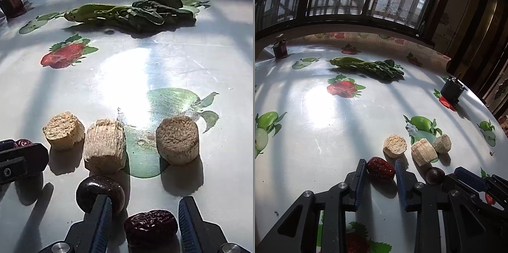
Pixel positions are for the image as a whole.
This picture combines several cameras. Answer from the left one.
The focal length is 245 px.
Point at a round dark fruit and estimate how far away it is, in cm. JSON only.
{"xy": [101, 192], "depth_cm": 12.9}
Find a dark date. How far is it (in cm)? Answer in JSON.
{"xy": [151, 228], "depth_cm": 11.5}
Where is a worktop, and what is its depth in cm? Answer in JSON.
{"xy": [226, 102], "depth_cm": 18.7}
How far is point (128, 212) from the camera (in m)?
0.137
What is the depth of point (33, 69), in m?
0.263
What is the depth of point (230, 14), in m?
0.309
